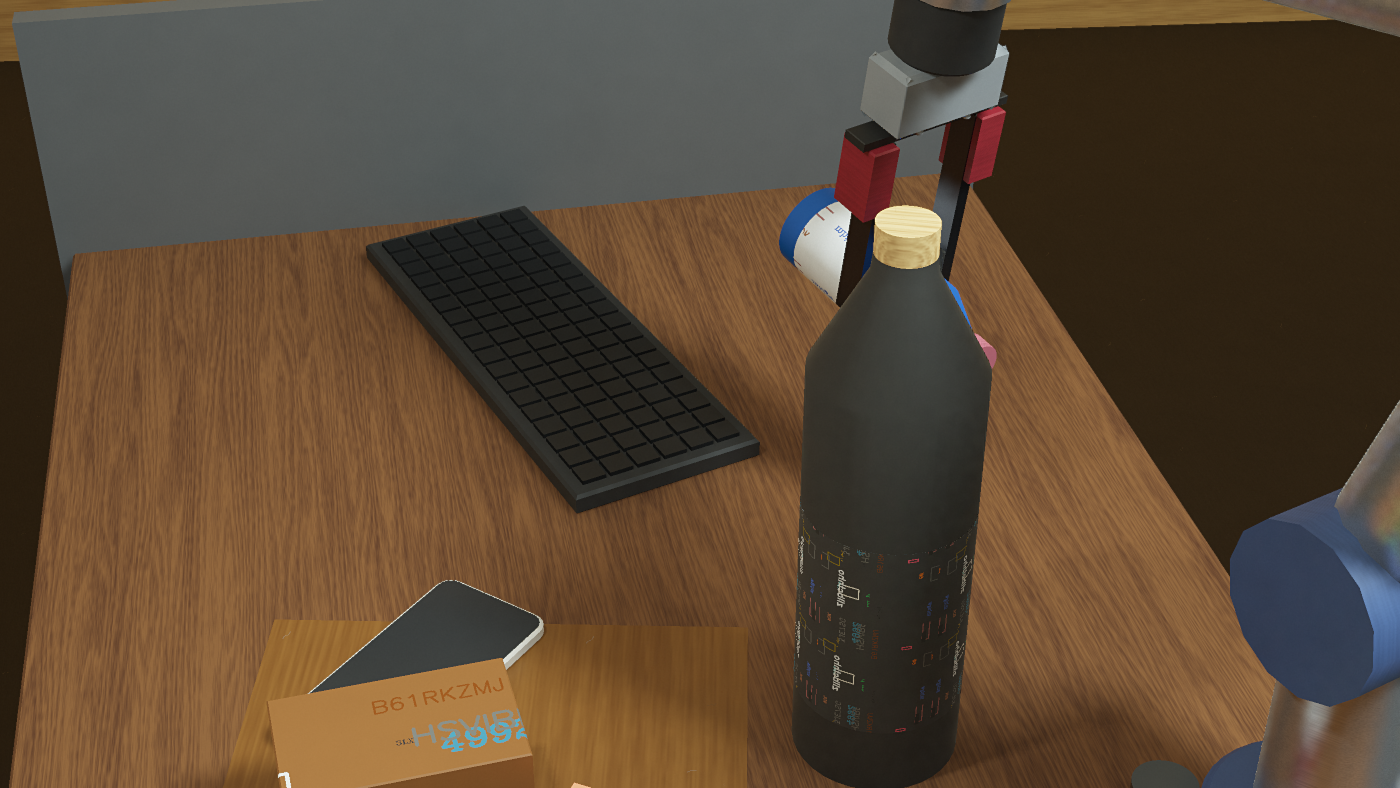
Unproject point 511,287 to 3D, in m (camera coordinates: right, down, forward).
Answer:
(-0.134, -0.076, 1.428)

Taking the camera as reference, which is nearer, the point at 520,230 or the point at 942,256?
the point at 942,256

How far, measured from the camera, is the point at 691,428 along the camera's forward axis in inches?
50.51

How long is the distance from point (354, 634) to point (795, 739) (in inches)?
10.34

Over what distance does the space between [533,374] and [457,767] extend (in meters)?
0.436

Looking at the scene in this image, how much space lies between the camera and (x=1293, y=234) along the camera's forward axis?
2.872 metres

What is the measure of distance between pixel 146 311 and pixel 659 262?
1.221 feet

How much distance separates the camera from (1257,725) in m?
1.079

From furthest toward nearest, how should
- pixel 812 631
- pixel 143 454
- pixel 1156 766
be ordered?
pixel 143 454
pixel 812 631
pixel 1156 766

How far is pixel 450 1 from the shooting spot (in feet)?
4.757

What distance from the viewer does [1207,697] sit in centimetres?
109.8

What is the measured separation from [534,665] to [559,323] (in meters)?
0.336

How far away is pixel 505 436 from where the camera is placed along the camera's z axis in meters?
1.304

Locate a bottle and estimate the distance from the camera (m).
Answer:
(888,517), 0.940 m

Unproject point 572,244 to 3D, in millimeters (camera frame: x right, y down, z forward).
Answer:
(-96, -113, 1514)

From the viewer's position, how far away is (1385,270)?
278.8 cm

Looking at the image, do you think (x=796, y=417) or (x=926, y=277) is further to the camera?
(x=796, y=417)

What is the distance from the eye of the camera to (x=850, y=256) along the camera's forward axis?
1.145 metres
